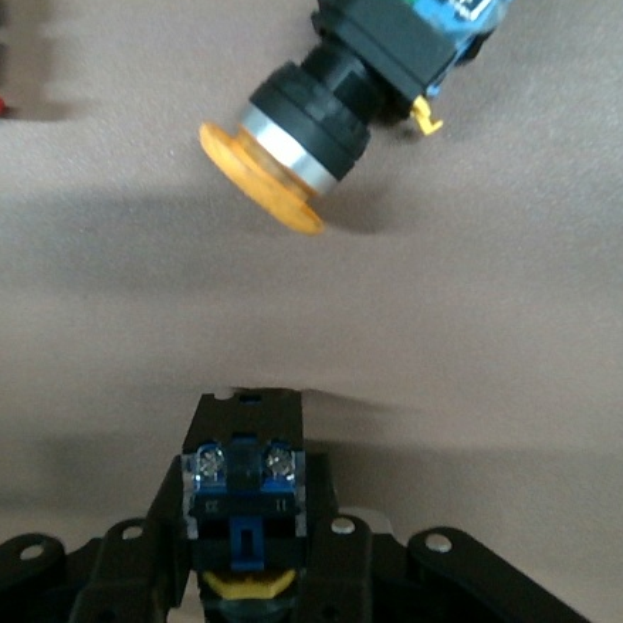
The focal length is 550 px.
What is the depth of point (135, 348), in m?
0.17
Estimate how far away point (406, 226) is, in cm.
14.8
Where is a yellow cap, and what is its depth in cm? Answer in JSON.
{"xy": [241, 158], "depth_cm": 12.3}
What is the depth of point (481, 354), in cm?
15.0
